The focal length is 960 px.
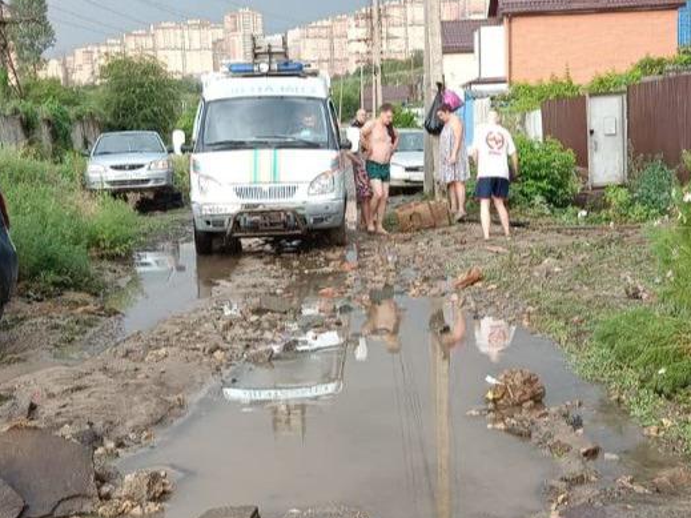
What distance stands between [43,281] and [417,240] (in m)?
5.31

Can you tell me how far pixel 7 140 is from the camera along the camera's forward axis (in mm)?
27143

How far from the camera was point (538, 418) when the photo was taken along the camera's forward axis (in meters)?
5.90

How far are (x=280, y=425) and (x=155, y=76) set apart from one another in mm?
41753

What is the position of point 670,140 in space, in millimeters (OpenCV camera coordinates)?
(5851, -2136, 17214)

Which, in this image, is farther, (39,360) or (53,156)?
(53,156)

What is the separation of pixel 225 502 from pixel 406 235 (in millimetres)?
9555

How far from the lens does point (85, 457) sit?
510cm

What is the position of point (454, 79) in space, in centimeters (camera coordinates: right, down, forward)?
(648, -1067, 5682)

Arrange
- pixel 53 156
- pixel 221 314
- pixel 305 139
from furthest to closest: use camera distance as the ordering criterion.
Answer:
pixel 53 156
pixel 305 139
pixel 221 314

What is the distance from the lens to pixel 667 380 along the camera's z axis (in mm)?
6049

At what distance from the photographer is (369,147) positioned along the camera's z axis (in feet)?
47.6

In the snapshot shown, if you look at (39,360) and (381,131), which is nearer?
(39,360)

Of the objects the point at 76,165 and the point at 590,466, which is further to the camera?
the point at 76,165

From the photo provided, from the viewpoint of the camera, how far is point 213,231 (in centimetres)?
1295

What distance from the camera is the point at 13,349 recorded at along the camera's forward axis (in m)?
8.03

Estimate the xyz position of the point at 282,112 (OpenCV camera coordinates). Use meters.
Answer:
(-0.88, -2.07, 13.59)

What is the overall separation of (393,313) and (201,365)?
246 centimetres

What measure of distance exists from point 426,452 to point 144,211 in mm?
16188

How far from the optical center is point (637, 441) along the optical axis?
548 cm

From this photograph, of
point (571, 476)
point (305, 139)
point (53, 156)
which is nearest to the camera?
point (571, 476)

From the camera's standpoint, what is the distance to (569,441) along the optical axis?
5427 millimetres

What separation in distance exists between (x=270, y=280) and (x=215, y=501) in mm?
6604
